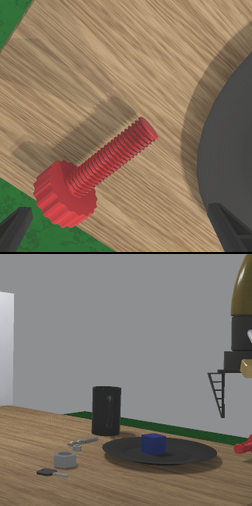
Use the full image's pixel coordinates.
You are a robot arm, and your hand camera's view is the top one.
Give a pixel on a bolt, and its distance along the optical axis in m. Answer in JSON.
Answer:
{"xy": [72, 187], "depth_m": 0.164}

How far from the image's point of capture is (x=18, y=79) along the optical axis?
16.9cm

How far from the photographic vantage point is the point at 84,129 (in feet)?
0.595

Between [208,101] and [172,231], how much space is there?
0.421 ft

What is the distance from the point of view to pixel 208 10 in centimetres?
15.0

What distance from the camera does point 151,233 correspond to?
216mm

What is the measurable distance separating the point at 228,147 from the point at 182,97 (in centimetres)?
5.2

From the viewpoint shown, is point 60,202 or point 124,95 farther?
point 124,95

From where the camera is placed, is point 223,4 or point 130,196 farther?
point 130,196

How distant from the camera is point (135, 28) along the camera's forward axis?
15.5cm

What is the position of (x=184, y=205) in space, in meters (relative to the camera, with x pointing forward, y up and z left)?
(0.204, -0.073, -0.053)

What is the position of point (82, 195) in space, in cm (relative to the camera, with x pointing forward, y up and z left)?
(16.7, -5.1, 3.2)

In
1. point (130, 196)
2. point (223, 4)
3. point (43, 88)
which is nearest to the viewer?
point (223, 4)

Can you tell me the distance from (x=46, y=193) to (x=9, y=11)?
1.064 m

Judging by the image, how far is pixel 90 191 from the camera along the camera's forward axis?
0.600 feet

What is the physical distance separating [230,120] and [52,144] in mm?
139

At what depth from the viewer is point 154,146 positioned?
18.5cm

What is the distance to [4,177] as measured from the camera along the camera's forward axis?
7.83 inches
